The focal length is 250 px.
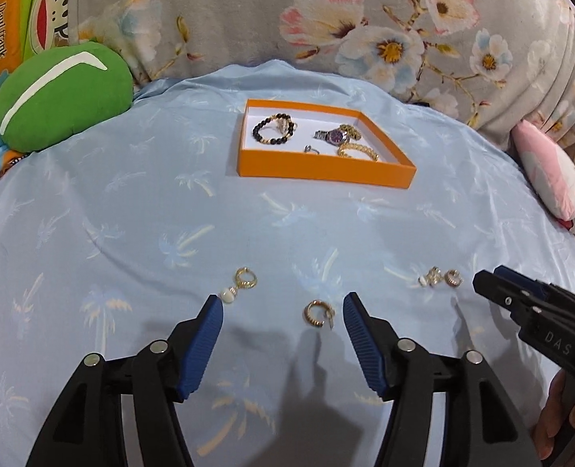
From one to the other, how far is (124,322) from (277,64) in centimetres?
53.0

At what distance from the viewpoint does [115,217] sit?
0.185 meters

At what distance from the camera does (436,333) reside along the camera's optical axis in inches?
5.68

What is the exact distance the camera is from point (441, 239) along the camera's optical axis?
0.731 feet

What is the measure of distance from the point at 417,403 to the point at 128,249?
19.8 cm

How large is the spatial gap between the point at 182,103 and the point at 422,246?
0.453 metres

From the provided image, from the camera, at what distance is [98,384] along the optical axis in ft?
0.158

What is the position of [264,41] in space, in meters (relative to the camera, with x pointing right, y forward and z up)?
(-0.048, 0.426, 0.427)

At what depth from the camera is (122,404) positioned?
8.7cm

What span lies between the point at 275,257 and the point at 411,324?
4.35 inches

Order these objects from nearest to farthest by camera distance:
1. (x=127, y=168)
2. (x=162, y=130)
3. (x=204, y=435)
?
(x=204, y=435) → (x=127, y=168) → (x=162, y=130)

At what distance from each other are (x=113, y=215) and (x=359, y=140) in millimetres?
360

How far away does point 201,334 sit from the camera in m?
0.085

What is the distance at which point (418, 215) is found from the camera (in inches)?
9.67

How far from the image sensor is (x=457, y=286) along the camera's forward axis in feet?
0.584

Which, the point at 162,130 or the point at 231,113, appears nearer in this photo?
the point at 162,130

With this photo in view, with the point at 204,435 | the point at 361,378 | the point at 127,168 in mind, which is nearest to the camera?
the point at 204,435

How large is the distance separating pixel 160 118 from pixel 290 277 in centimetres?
35.0

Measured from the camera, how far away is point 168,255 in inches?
6.56

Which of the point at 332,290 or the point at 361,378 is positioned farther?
the point at 332,290

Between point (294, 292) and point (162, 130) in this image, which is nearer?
point (294, 292)

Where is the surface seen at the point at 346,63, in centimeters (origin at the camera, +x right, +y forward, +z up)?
(14.2, 47.5, 40.2)

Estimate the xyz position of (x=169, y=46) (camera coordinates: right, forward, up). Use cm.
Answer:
(-26.9, 40.0, 43.1)
